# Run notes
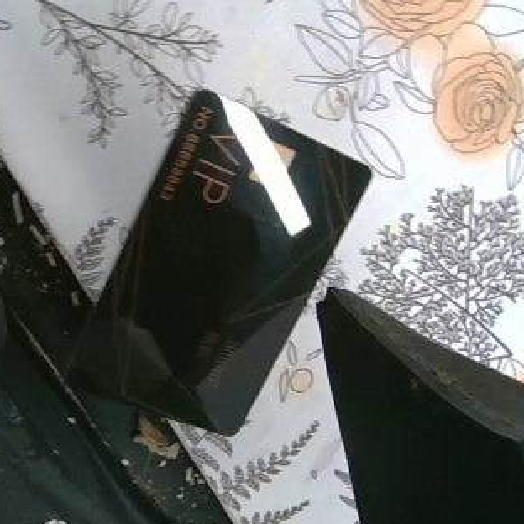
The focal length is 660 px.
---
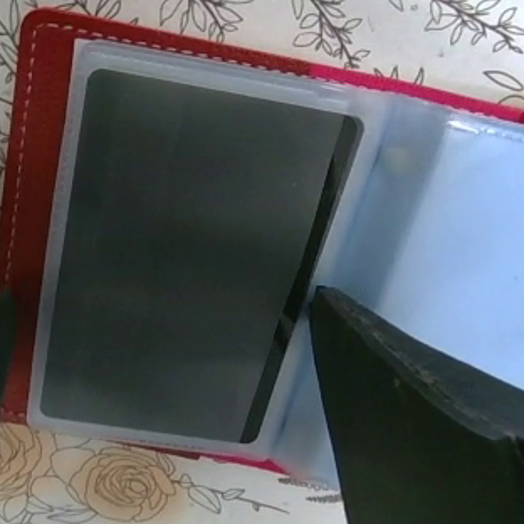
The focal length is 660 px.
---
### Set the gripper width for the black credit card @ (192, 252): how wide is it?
Around 5.7 centimeters, I'd say.

